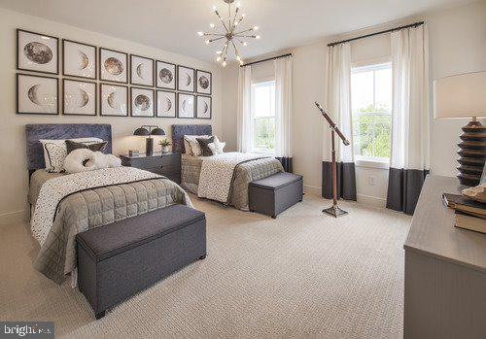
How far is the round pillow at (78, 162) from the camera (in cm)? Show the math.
Endpoints: (63, 161), (95, 161)
Actual span ≈ 37.8 cm
Apparent span = 95 - 63 = 32 px
Focal length ≈ 250 px
Distance = focal length * actual span / apparent span = 250 * 37.8 / 32 = 295.3 cm
